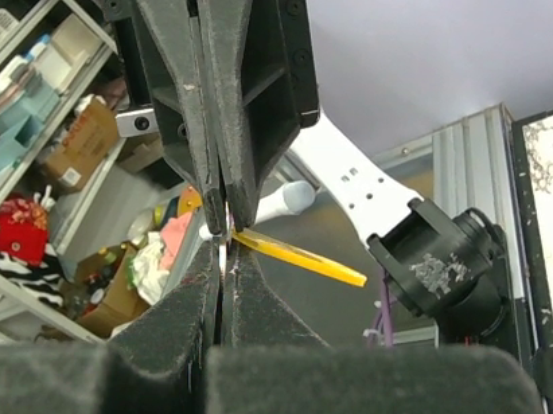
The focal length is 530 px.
What distance is the surface at [108, 45] from the camera at?
(A) 56 inches
(B) 95 inches
(C) 19 inches
(D) 33 inches
B
Please identify which of the surface at [246, 66] and the surface at [541, 234] is nearest the camera.
(A) the surface at [246, 66]
(B) the surface at [541, 234]
A
Tell me the distance from the viewpoint to the surface at [536, 241].
(A) 12 inches
(B) 38 inches
(C) 21 inches
C
I'm checking: the surface at [517, 292] further than 30 inches from the camera?
(A) Yes
(B) No
B
